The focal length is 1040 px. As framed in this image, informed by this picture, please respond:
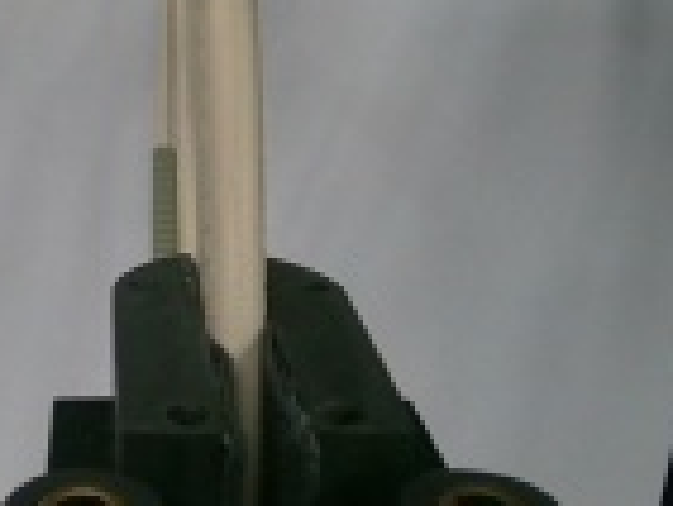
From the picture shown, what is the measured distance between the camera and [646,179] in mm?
314

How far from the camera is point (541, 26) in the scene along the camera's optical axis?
13.70 inches

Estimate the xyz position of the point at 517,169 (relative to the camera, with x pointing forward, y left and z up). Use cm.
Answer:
(30.8, -4.8, 2.3)

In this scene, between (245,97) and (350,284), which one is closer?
(245,97)

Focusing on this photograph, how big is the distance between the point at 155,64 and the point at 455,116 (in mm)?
90

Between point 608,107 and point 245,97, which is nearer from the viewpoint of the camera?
point 245,97

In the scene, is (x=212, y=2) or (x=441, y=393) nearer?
(x=212, y=2)

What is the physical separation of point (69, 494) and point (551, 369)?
209mm

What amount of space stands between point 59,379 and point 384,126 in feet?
0.407

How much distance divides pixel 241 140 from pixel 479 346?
0.186 metres

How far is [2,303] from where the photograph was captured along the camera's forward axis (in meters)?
0.249

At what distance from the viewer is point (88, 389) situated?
0.240 metres

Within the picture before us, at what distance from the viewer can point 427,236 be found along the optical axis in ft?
0.943

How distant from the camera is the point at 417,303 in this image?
273 mm

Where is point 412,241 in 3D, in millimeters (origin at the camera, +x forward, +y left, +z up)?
(285, -19, 3)

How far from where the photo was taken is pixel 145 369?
86 mm

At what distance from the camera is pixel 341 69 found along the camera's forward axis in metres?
0.322
